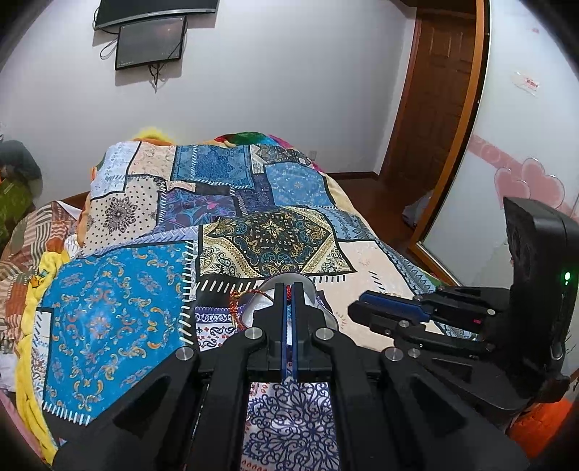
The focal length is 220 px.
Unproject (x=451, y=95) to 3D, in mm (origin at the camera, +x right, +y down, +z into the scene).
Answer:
(1318, -1133, 1191)

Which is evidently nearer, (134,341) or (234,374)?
(234,374)

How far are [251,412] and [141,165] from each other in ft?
2.069

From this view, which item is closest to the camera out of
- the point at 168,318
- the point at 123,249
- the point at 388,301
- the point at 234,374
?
the point at 234,374

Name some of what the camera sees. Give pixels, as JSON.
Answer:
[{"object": "thin red thread", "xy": [288, 291]}]

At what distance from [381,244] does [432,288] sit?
0.142 metres

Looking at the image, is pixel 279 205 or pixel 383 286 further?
pixel 279 205

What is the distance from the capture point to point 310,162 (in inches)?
32.44

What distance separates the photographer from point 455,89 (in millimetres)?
1134

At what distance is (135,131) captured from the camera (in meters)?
1.008

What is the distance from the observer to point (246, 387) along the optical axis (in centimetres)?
5.9

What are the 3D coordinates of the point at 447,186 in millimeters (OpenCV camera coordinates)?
(871, -264, 992)

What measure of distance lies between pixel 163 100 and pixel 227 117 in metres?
0.441

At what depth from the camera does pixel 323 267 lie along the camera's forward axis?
0.335 metres

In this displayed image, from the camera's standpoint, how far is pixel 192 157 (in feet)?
2.127

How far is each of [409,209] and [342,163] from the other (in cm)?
78.5

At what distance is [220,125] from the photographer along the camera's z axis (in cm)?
128.6

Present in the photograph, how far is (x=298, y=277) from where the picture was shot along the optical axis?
10.20 inches
